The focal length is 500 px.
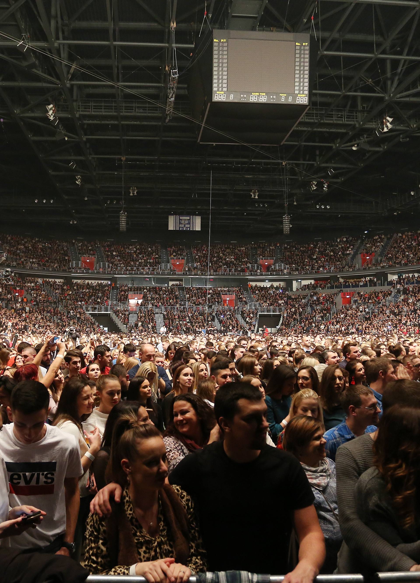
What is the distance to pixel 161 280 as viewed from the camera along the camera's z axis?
147ft

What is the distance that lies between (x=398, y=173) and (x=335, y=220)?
463 inches

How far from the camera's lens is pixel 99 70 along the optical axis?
1720cm

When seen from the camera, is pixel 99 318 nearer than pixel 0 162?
No

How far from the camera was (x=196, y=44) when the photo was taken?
524 inches

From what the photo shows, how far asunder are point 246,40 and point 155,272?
34.0 m

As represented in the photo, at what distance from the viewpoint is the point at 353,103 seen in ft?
64.6

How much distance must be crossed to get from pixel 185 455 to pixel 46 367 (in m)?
5.47

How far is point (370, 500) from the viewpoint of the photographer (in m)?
2.03

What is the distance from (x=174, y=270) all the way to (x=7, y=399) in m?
40.0

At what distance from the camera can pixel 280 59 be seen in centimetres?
1059

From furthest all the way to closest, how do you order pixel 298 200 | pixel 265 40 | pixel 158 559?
pixel 298 200 → pixel 265 40 → pixel 158 559

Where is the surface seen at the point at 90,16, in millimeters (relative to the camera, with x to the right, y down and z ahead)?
(-3349, -7698, 14117)

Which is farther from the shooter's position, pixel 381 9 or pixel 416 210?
pixel 416 210

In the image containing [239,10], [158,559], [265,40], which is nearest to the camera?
[158,559]

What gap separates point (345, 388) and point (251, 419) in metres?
2.85

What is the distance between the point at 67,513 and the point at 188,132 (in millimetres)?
20249

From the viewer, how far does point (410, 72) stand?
17.0 metres

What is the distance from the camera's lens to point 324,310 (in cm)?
3984

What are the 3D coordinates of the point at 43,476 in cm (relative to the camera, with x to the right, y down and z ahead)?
(-88, 98, 266)

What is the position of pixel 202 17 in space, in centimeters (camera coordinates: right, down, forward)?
(-19, -739, 1359)

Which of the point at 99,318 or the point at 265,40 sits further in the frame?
the point at 99,318

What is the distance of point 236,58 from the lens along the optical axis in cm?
1058
